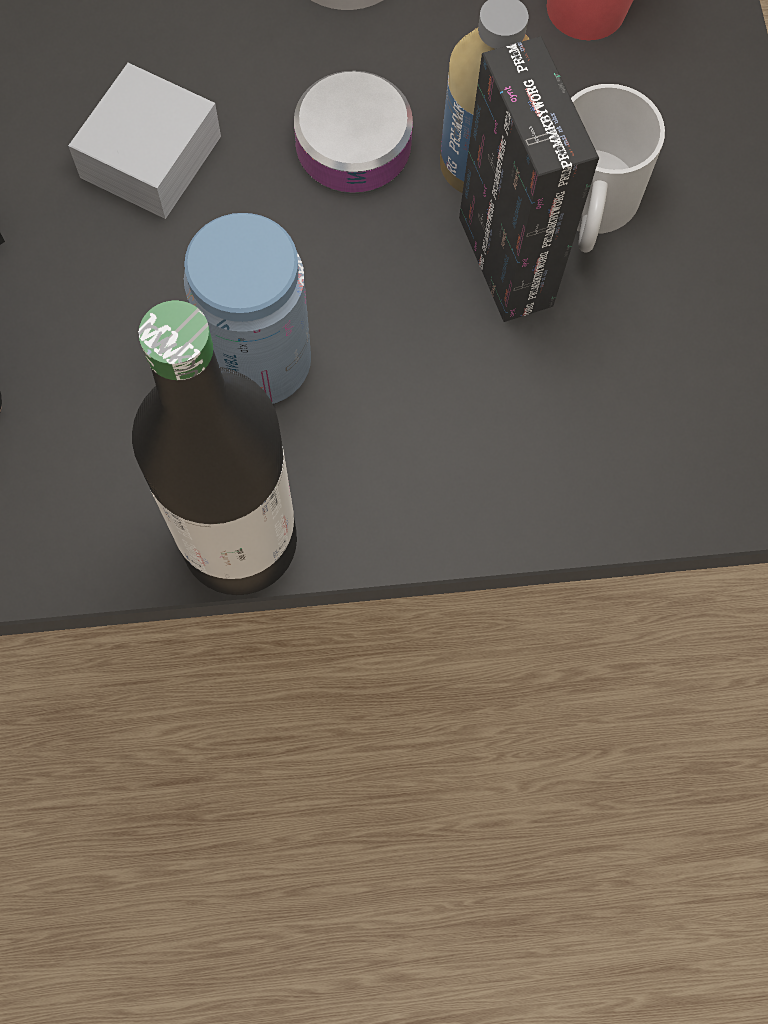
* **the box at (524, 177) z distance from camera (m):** 0.724
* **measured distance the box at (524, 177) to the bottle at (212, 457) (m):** 0.265
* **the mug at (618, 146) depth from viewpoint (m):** 0.899
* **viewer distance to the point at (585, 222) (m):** 0.871
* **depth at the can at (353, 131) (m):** 0.877
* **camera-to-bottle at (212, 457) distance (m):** 0.606
